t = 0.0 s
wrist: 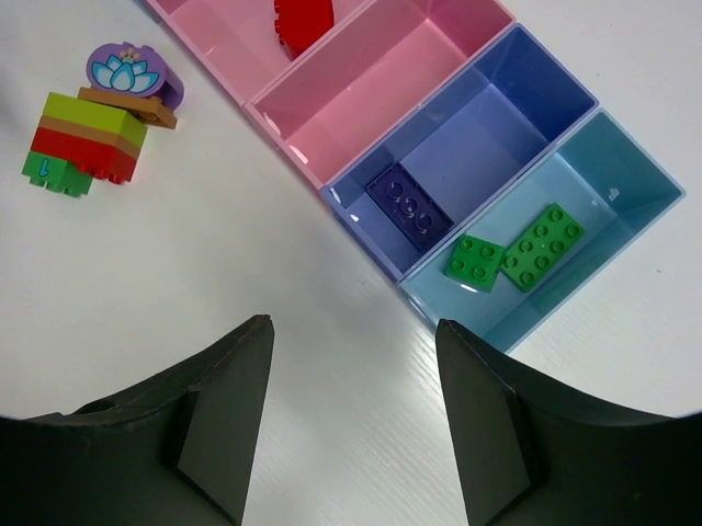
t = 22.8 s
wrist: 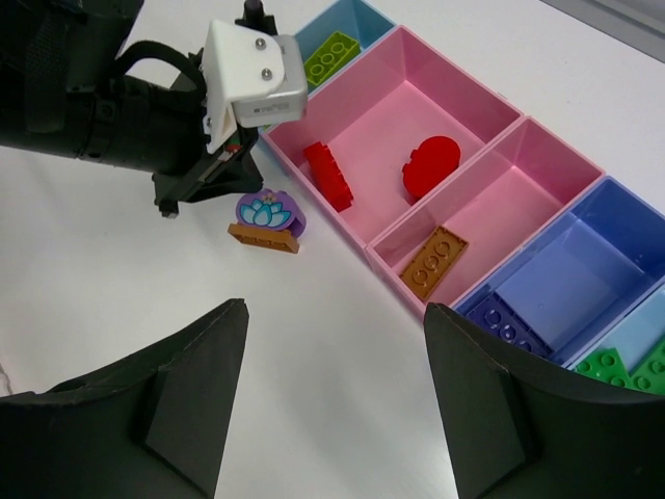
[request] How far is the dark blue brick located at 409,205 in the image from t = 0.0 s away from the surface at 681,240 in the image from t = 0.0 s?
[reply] 20.8 centimeters
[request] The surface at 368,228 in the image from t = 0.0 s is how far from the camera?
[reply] 33.0 centimeters
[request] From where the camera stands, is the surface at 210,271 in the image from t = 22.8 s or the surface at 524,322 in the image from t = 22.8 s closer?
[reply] the surface at 524,322 in the image from t = 22.8 s
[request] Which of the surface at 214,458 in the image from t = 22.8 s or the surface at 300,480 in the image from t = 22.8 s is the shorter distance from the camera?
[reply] the surface at 214,458 in the image from t = 22.8 s
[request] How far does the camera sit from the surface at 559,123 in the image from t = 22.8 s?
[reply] 38.6 centimeters
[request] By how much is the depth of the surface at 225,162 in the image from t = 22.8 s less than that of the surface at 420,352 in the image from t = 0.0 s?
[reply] 6.2 centimeters
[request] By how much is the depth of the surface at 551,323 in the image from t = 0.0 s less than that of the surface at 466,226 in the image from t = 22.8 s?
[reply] 4.8 centimeters
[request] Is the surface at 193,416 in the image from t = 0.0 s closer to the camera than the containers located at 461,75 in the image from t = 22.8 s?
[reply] yes
